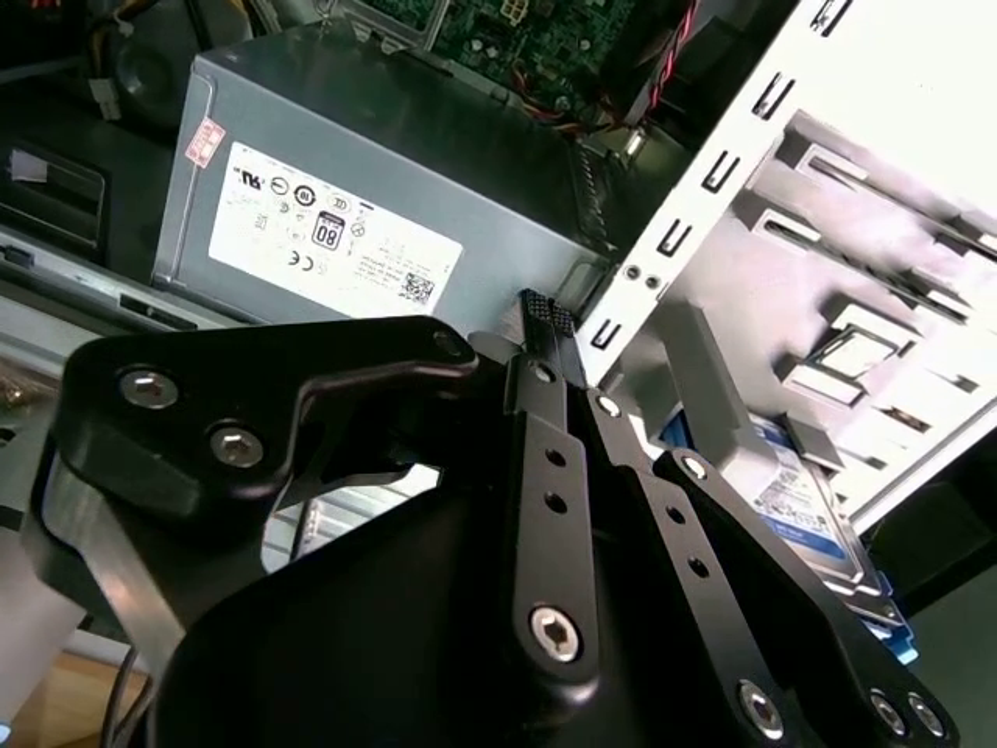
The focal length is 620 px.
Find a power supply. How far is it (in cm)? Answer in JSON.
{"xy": [360, 204], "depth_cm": 19.6}
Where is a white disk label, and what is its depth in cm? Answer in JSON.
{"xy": [803, 507], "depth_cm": 34.6}
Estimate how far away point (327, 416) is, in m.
0.095
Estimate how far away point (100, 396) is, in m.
0.069
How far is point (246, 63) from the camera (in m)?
0.188
